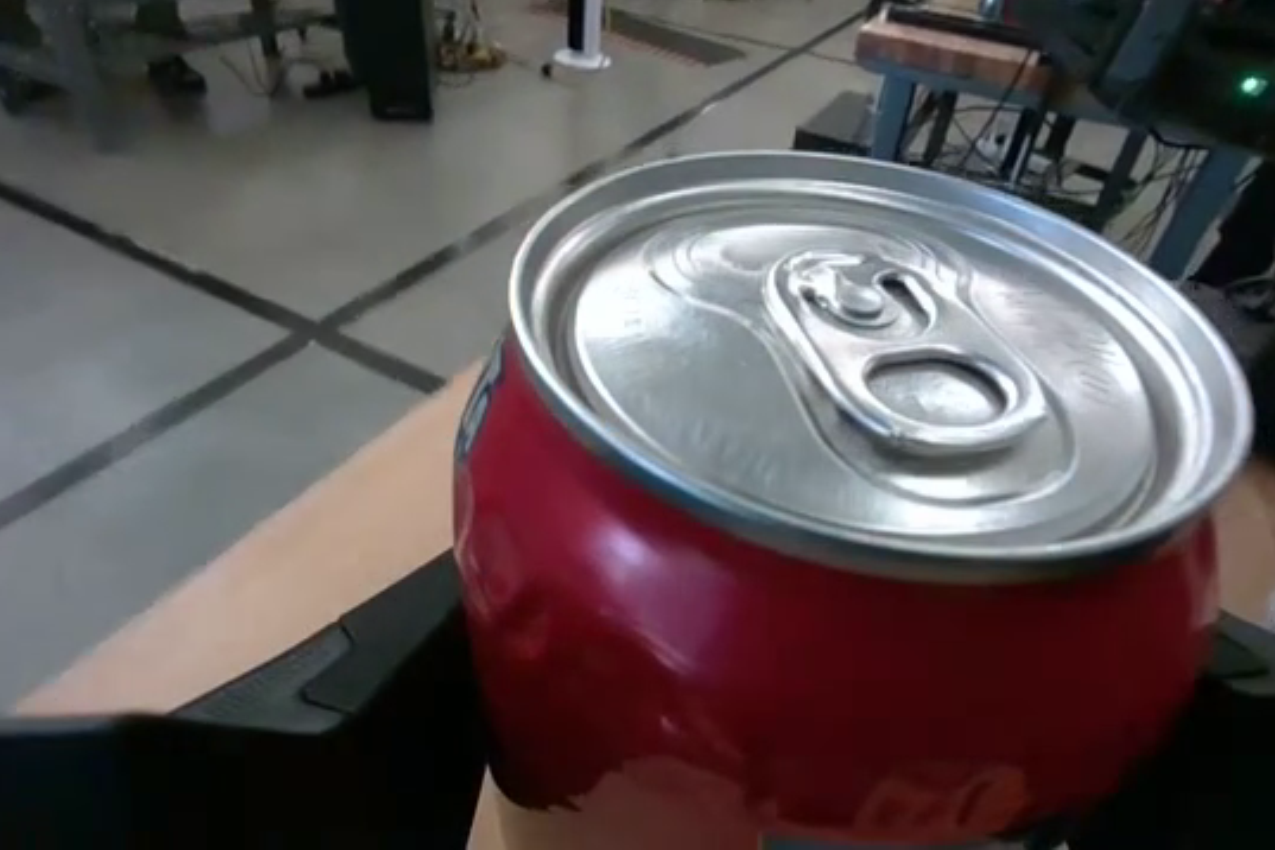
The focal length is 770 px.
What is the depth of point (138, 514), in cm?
146.5
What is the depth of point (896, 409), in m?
0.064
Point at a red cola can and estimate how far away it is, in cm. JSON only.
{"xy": [860, 414], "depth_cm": 6.2}
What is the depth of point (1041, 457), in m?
0.063
